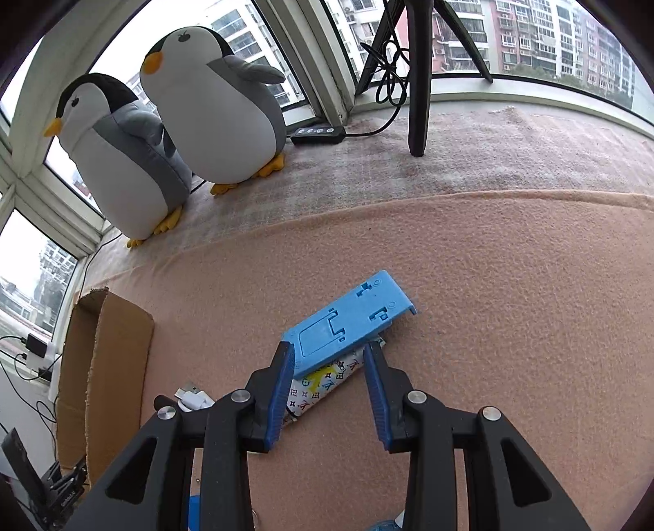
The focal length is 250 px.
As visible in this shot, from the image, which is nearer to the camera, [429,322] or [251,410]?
[251,410]

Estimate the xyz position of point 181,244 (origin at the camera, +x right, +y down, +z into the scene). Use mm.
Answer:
(-178, -48, 267)

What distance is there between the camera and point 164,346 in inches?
7.79

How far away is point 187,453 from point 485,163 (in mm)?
264

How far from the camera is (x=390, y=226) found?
170 mm

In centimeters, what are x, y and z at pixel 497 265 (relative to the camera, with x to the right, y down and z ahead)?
(10.5, -1.1, 13.1)

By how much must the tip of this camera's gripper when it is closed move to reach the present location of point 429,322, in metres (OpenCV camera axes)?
(0.056, -0.015, 0.003)

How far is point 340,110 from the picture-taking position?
0.818ft

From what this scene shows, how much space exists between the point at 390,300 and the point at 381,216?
0.077m

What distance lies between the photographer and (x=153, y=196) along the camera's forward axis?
0.262m

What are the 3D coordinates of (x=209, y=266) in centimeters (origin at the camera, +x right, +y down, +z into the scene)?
(-11.2, -1.6, 22.0)

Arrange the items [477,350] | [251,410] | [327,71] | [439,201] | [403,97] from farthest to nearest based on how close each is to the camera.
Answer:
[327,71] > [403,97] > [439,201] > [477,350] > [251,410]

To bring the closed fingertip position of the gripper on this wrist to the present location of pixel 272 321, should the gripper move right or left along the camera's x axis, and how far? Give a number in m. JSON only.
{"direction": "left", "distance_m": 0.039}

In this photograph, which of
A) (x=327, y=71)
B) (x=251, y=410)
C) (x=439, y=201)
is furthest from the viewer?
(x=327, y=71)

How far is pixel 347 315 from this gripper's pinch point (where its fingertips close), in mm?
22

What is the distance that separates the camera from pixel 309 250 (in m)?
0.185

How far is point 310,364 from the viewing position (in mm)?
122

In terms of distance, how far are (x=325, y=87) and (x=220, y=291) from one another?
9.40 inches

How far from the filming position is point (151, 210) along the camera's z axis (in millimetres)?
274

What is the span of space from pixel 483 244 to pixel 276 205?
0.181 m

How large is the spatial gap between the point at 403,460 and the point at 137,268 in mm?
384

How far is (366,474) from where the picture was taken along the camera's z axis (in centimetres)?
10.5

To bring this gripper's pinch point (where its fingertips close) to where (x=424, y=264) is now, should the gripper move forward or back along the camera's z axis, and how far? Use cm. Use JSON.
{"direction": "forward", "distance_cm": 2.0}

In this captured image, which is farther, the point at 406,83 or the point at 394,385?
the point at 406,83

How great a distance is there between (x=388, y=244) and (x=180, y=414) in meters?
0.151

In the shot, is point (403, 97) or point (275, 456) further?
point (403, 97)

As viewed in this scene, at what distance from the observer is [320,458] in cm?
11.7
